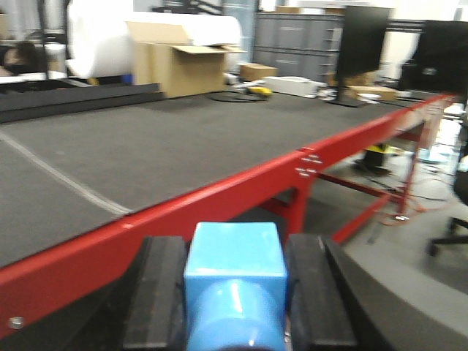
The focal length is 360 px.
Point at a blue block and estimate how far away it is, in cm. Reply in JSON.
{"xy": [235, 276], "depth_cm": 9.9}
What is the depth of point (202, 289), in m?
0.098
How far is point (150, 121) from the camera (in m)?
1.371
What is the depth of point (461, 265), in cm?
171.2
